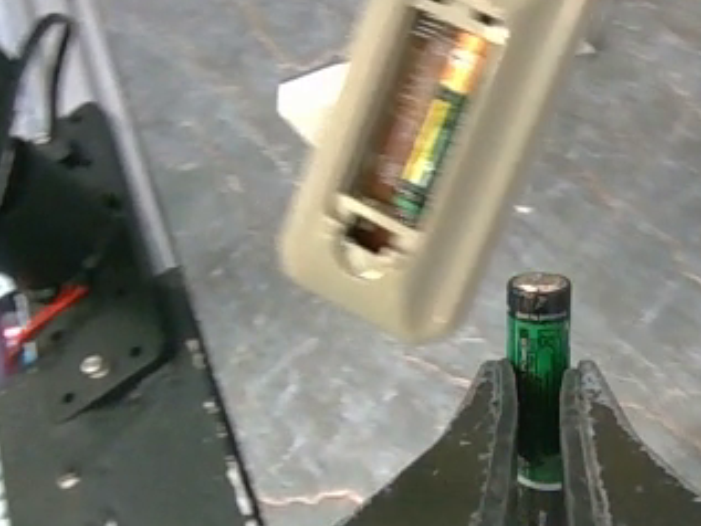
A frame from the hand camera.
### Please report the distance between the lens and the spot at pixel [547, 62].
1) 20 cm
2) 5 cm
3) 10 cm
1)

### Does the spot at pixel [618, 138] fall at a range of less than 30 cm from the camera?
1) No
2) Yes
1)

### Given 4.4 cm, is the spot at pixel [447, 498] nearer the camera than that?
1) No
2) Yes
1)

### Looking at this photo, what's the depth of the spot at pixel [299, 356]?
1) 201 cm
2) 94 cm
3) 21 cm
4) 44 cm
4)

